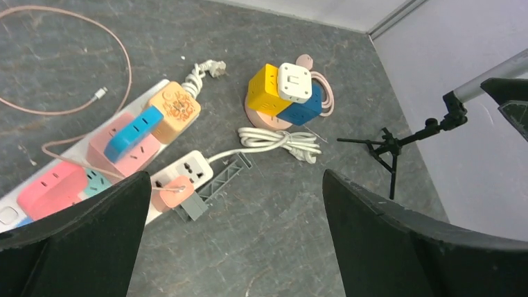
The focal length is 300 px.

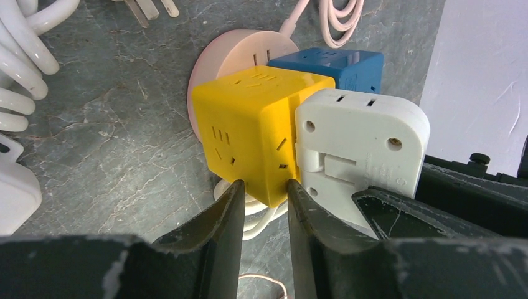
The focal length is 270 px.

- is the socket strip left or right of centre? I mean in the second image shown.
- right
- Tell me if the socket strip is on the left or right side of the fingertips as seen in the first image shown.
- left
